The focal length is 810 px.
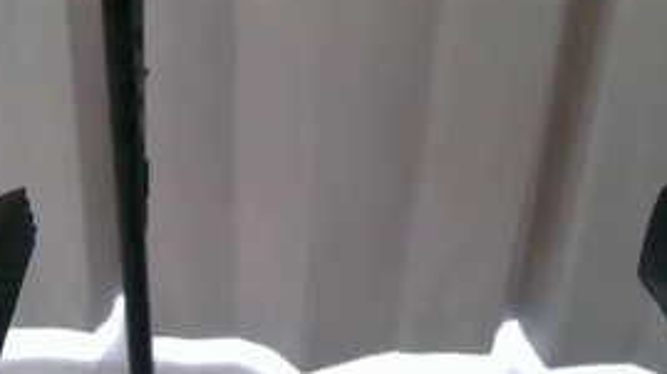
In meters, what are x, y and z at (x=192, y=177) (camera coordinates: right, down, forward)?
(-0.200, -0.013, 1.128)

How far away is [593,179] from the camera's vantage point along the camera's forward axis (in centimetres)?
111.6

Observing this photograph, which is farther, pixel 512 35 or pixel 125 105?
pixel 512 35

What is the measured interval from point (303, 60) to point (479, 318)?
47.3cm

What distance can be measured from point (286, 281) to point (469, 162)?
0.305 meters

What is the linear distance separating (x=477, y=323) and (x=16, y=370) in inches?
27.24

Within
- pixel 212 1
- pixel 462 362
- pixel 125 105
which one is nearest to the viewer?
pixel 125 105

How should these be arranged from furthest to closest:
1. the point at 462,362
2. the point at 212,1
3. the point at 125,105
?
the point at 462,362 → the point at 212,1 → the point at 125,105

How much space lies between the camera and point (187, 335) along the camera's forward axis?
1.231 metres

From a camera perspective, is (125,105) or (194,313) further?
(194,313)

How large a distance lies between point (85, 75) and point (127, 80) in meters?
0.478

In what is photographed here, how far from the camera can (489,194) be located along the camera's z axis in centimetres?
113.1

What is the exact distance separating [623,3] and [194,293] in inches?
27.74

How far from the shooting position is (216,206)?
1.146m

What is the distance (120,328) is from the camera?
1.230 meters

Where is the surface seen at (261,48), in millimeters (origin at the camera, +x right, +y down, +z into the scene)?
(-94, -177, 1043)

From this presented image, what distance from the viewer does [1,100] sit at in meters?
1.072

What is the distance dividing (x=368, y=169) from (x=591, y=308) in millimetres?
397

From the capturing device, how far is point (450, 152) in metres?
1.103

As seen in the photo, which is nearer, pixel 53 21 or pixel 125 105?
pixel 125 105

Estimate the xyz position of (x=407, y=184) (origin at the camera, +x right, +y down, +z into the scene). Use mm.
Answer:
(100, -2, 1118)

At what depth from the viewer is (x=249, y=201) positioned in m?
1.135

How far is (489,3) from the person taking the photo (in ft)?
3.352
